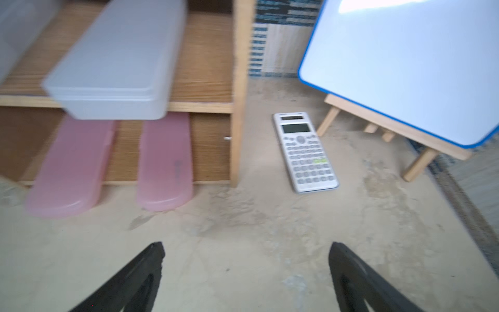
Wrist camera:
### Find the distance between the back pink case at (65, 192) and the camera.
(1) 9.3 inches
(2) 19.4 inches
1

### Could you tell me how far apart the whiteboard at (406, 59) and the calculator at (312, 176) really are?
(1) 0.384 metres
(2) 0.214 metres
2

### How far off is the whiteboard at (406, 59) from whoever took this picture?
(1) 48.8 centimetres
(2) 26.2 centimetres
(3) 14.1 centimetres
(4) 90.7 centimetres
2

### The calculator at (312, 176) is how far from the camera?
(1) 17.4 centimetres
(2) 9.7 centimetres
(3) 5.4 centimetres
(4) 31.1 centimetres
4

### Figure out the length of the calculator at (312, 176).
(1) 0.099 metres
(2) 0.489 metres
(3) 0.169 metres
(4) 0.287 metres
3

